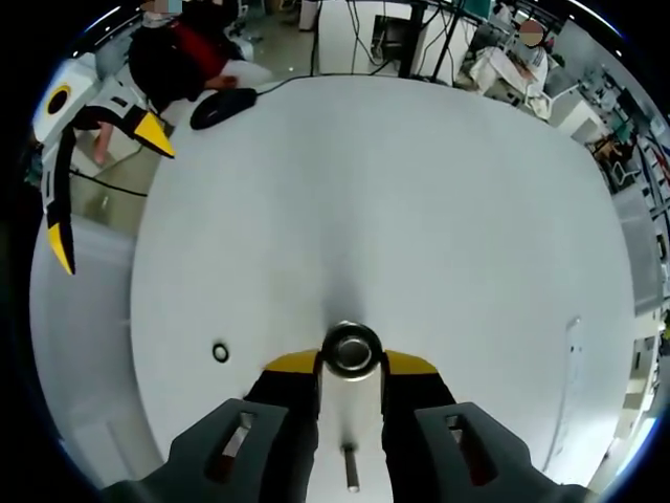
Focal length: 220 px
- Is it more than 0.1 m from the camera to point column 269, row 180?
- Yes.
- How far apart, point to point, are point column 169, row 366 and point column 200, row 310? A rough figure will do. Tell me briefly.
- Just about 0.08 m.
- What's the distance to point column 215, row 292 from the camera position? A rough figure will do. Tell me briefly.
- I'd estimate 0.18 m.
- Estimate how far from the lens point column 452, row 281 is. A rough figure will do. Tell me briefly.
- Around 0.19 m.
- How much distance separates the camera from point column 252, row 328? A rough figure will do. Tell me briefly.
- Roughly 0.18 m from the viewpoint.
